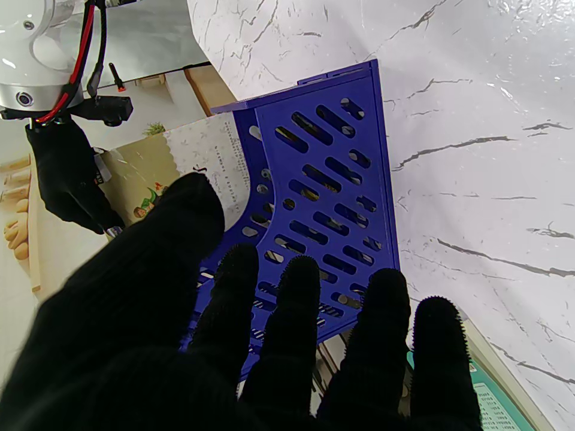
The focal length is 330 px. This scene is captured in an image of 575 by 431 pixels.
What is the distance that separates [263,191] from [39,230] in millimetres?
650

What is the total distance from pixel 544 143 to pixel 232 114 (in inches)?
11.08

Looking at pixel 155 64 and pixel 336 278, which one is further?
pixel 155 64

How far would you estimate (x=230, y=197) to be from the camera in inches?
14.97

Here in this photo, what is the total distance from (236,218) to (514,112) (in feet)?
0.90

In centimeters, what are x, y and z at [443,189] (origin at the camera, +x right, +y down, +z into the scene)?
(13.0, -2.1, 27.7)

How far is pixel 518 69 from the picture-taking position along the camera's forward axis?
0.636 feet

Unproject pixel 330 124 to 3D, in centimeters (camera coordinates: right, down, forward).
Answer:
(3.8, -8.2, 29.9)

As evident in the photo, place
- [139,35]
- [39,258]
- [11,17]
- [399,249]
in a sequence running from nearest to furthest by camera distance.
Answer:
[11,17]
[399,249]
[39,258]
[139,35]

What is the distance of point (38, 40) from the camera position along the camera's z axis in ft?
0.91

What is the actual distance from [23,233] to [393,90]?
0.83m

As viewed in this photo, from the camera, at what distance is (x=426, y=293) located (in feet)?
1.13

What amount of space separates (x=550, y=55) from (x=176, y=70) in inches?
48.01

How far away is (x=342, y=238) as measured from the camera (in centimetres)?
33.2

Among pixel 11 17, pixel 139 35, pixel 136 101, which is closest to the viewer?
pixel 11 17

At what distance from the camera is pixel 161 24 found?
7.938 feet

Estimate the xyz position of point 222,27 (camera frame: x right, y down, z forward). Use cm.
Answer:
(-13.0, -37.5, 66.0)

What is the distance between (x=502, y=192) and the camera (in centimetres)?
22.9

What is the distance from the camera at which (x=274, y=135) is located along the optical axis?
11.14 inches

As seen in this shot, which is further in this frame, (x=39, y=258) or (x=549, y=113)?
(x=39, y=258)

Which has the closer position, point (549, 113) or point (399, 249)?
point (549, 113)

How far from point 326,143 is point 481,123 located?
0.12 m

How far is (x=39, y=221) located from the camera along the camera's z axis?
747 mm
